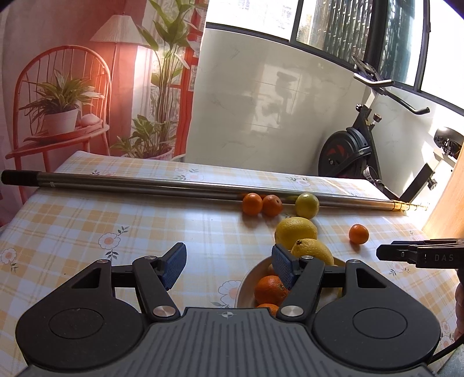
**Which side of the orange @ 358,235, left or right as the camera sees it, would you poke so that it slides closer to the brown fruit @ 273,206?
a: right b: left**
a

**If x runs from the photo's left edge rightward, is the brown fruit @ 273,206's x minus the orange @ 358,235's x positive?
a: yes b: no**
b

